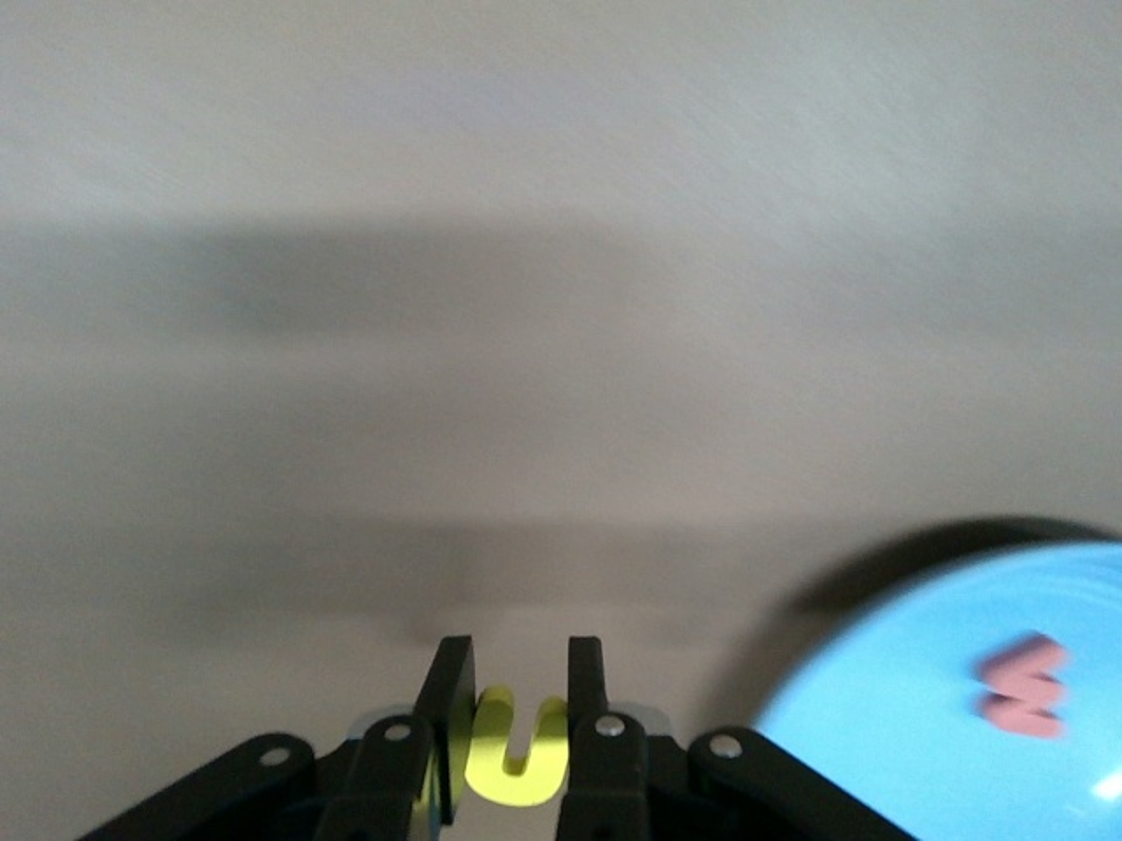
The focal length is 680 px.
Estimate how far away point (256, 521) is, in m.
0.216
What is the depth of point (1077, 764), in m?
0.234
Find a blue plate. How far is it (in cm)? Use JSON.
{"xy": [980, 703], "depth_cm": 22.7}
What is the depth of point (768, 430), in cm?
20.6
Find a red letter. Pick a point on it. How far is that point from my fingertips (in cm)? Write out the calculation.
Where the fingertips would meet: pixel (520, 670), depth ≈ 16.4 cm
Red letter: pixel (1022, 687), depth ≈ 22.0 cm
Ahead = object depth − fingertip depth = 22.0 − 16.4 = 5.6 cm
Right of the fingertips ≈ 16.1 cm
Down from the fingertips ≈ 2.7 cm
Distance = √(ahead² + right² + down²) = √(5.6² + 16.1² + 2.7²) = 17.3 cm
